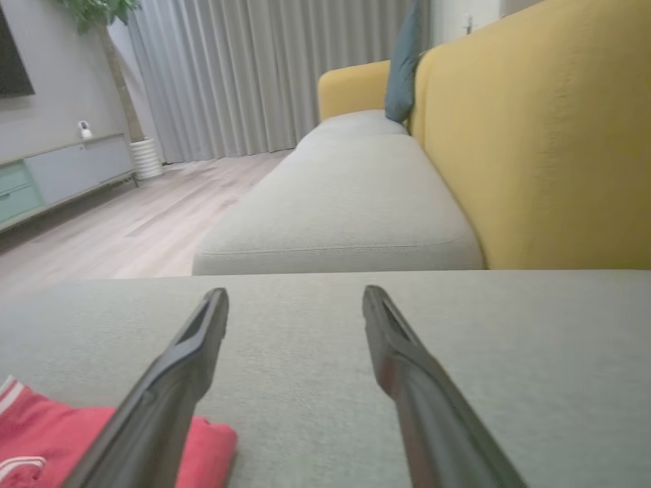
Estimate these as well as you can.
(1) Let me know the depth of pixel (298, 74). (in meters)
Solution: 3.51 m
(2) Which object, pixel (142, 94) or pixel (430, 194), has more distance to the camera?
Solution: pixel (142, 94)
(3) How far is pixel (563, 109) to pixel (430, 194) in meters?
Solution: 0.33 m
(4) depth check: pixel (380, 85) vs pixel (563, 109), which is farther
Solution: pixel (380, 85)
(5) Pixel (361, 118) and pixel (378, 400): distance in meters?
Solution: 2.21 m
